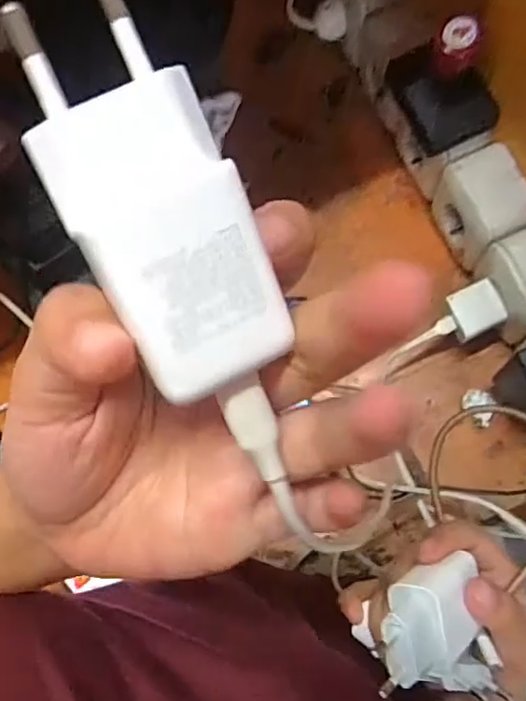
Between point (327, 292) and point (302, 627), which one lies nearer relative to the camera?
point (302, 627)

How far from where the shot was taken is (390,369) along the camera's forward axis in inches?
22.81

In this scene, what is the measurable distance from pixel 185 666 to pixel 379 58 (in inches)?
23.19

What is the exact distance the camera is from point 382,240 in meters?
0.614

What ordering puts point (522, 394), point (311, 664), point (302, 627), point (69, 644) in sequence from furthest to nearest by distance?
point (522, 394), point (302, 627), point (311, 664), point (69, 644)

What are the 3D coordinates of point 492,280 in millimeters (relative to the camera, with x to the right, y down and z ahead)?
(203, -57, 541)

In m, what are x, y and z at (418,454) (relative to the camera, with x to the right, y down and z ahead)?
(0.150, 0.104, 0.555)

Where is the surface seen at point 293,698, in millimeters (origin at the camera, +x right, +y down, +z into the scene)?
(13, 143, 215)

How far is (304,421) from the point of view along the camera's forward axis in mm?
142

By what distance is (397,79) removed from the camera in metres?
0.560

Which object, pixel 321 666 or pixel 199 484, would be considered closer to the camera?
pixel 199 484

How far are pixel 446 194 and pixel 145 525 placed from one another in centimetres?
50.0

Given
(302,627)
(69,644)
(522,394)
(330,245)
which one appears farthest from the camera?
(330,245)

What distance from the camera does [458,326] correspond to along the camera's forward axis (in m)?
0.539

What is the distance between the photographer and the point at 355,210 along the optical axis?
624 millimetres

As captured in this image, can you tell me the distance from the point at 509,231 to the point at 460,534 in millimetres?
340

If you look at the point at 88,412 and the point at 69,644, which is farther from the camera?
the point at 69,644

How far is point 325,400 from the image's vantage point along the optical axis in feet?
0.465

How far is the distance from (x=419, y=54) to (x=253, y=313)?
49.5 centimetres

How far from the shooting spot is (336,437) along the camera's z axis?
141 millimetres

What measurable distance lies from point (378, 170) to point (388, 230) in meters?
0.074

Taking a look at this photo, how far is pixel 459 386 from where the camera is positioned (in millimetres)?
570

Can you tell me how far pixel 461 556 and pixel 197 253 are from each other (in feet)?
0.687
